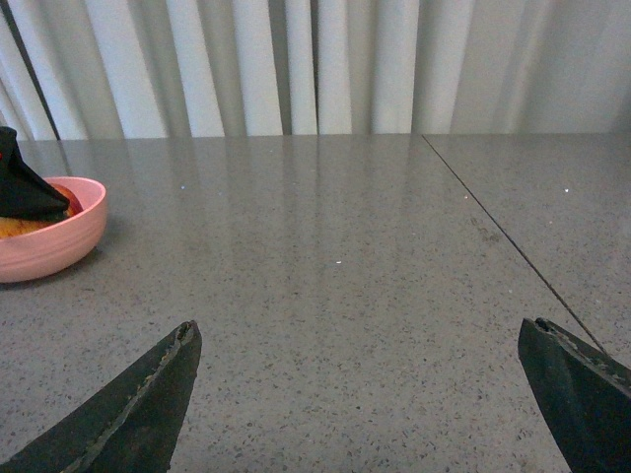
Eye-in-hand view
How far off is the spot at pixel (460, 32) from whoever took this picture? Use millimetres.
About 637 millimetres
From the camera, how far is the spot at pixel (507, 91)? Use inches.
About 27.9 inches
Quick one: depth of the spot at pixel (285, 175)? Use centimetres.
About 53.8 centimetres
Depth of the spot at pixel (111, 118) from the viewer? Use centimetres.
About 72.1 centimetres
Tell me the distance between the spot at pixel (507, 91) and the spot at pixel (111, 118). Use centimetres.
About 72.8 centimetres
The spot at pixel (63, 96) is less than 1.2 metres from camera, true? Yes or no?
Yes
